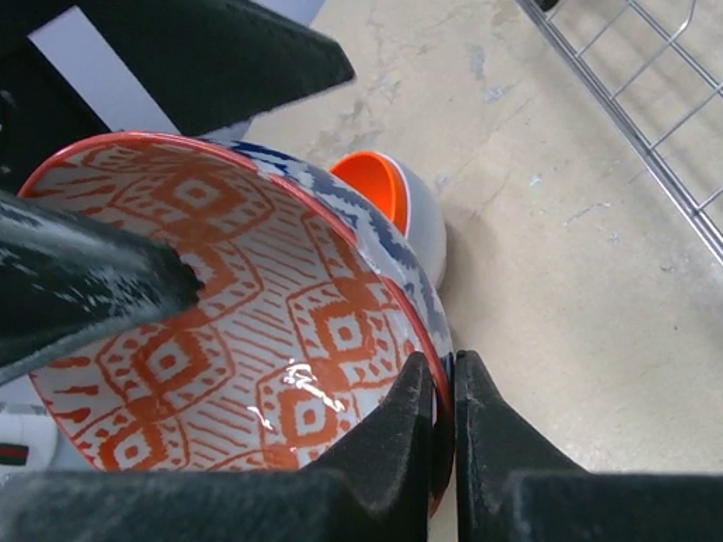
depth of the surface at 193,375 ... 18 centimetres
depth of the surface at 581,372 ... 30 centimetres
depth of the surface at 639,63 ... 32 centimetres
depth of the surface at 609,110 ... 32 centimetres
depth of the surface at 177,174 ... 15 centimetres
